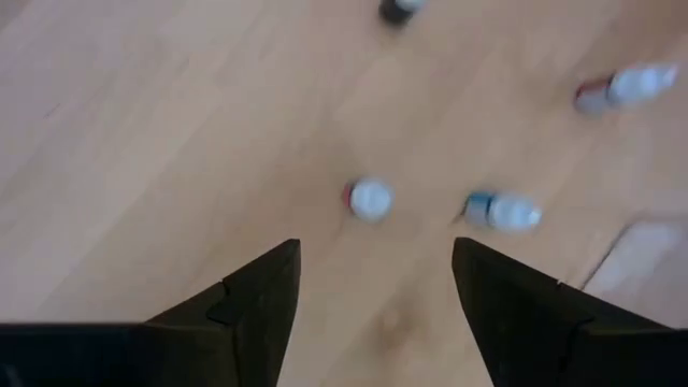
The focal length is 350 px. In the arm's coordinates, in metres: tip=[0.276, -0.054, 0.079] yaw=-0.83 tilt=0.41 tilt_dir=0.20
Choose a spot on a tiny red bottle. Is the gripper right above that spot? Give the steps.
Tiny red bottle: at (369, 201)
Going straight down, the gripper lands at: (331, 232)
Gap right in the picture ≈ 0.012 m
Gap up in the picture ≈ 0.018 m
Picture right, in the arm's axes = (cos(yaw), sin(yaw)) = (cos(-0.83), sin(-0.83)) = (0.675, -0.738)
Picture up, in the arm's axes = (-sin(yaw), cos(yaw)) = (0.738, 0.675)
Move = gap right × picture right + gap up × picture up = 0.012 × (0.675, -0.738) + 0.018 × (0.738, 0.675) = (0.021, 0.003) m
Target = tip + move = (0.276, -0.054) + (0.021, 0.003) = (0.297, -0.051) m
Length of the move = √(0.021² + 0.003²) = 0.021 m
Lined up (within 0.02 m)? 0.021 ≥ 0.02, so no
